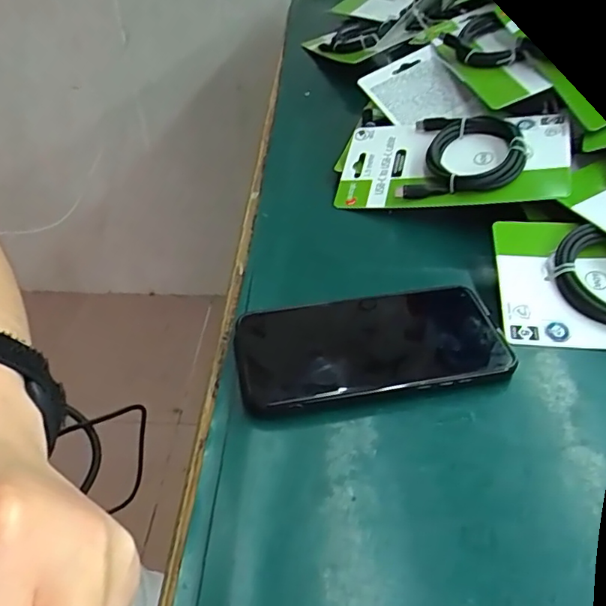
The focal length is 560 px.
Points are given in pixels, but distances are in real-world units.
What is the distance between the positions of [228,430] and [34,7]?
4.278 ft

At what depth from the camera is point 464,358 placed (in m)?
0.33

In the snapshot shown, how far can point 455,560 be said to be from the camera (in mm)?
253

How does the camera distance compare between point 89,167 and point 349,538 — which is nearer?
point 349,538

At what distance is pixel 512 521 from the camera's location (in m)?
0.27

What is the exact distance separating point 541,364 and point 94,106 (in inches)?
50.23

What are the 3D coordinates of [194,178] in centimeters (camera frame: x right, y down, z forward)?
(-26.5, -30.3, 136.6)

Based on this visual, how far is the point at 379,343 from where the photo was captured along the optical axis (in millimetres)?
342

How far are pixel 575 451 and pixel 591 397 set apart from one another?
0.137ft

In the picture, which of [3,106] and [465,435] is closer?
[465,435]

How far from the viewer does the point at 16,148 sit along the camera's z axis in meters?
1.39

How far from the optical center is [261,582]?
0.24 meters

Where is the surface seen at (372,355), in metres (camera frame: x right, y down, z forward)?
(0.042, 0.031, 0.335)

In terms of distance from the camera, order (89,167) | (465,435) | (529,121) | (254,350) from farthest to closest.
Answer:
(89,167) → (529,121) → (254,350) → (465,435)

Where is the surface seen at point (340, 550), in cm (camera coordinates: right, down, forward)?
(1.7, 11.2, 25.4)

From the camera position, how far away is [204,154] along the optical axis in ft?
4.33

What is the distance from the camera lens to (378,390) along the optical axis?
12.46 inches

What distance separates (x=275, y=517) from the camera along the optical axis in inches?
10.40

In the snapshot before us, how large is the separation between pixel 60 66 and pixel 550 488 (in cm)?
138.9

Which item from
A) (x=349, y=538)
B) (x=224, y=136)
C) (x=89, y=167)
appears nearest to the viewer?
(x=349, y=538)

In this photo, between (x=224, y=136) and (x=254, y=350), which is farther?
(x=224, y=136)

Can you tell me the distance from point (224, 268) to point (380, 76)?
942 mm

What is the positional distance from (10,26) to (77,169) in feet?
1.11
